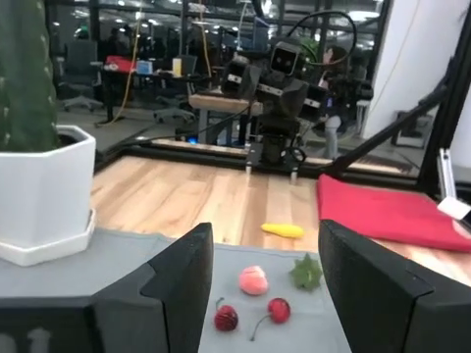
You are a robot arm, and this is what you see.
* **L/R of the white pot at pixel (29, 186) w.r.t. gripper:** left
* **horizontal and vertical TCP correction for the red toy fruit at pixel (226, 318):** 1.9 cm to the left, 17.5 cm down
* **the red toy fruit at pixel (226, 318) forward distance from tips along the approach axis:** 14.6 cm
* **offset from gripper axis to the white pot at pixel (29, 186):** 22.7 cm to the left, 6.5 cm down
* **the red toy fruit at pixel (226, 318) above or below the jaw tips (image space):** below
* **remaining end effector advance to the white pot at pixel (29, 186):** 21.3 cm
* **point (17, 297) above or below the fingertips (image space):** below
